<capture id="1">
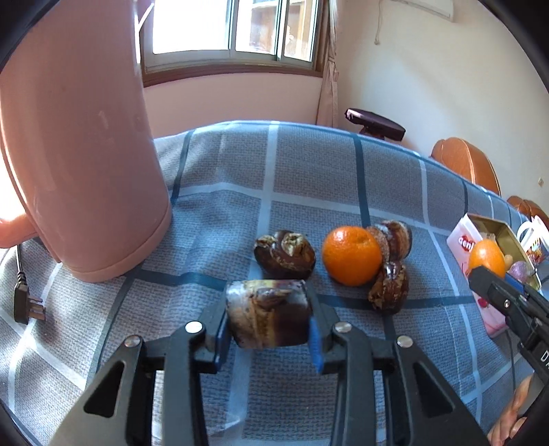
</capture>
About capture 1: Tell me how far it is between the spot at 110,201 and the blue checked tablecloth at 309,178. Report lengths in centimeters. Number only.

18

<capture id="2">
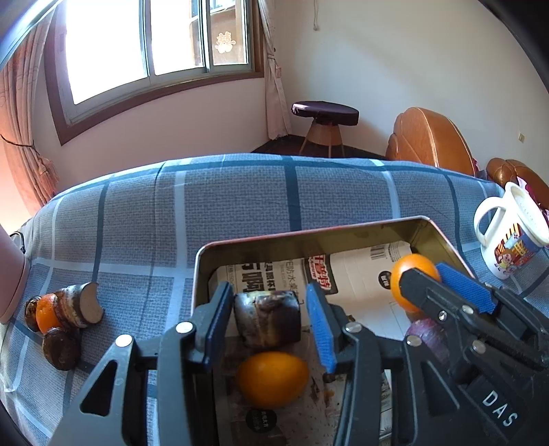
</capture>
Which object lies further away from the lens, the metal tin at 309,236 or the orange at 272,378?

metal tin

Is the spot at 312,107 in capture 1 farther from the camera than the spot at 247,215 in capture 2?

yes

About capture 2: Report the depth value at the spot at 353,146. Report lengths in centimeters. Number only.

207

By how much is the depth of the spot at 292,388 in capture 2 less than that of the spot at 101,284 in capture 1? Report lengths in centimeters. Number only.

4

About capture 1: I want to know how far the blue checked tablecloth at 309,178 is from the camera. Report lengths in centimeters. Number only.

21

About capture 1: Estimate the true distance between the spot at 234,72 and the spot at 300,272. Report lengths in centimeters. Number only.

124

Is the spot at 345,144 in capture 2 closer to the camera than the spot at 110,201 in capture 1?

no

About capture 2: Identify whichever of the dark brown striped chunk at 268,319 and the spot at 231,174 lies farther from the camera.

spot at 231,174

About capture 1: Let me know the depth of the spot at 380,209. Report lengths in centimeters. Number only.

21

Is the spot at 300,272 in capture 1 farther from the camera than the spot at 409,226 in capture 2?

no

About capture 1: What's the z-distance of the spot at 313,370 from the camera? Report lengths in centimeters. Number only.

11

